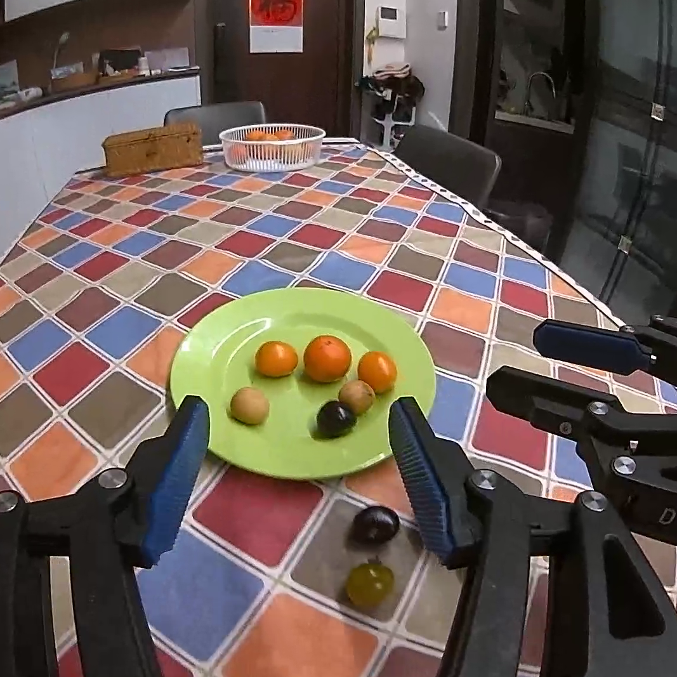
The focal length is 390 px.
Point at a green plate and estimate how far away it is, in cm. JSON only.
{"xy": [213, 361], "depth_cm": 32.7}
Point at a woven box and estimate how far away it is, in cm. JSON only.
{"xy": [167, 147], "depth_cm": 86.3}
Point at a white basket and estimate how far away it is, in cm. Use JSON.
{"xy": [245, 155], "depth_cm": 84.4}
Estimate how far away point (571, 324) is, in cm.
14.7
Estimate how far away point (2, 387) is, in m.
0.302
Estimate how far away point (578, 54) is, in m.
1.966
